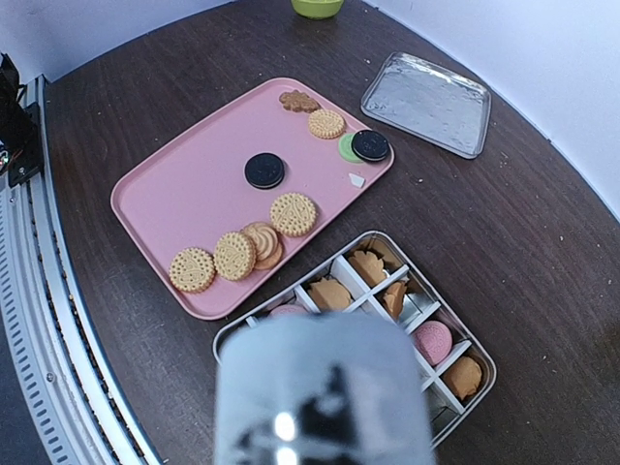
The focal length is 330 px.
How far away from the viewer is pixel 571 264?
1.154ft

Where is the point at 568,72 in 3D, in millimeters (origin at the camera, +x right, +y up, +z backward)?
(411, 257, -380)

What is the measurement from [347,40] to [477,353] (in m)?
0.54

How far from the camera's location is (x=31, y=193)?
0.35 meters

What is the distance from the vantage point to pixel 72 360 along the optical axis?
0.27 meters

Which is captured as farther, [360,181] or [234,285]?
[360,181]

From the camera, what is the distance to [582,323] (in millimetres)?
315

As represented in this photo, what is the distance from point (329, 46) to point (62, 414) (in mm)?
657

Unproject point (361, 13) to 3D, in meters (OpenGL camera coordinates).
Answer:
(0.100, 0.464, -0.592)

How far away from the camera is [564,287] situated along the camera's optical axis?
1.105ft

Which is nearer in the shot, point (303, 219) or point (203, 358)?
point (203, 358)

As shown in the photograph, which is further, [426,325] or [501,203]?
[501,203]

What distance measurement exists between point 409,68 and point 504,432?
54.4 centimetres

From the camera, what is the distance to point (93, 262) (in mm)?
318

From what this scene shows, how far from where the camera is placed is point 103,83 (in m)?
0.46

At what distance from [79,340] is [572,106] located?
0.77 meters

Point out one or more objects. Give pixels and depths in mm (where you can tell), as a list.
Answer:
- cookies (294,213): 336 mm
- blurred grey mass (325,388)

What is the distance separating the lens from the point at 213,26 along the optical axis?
1.770 feet
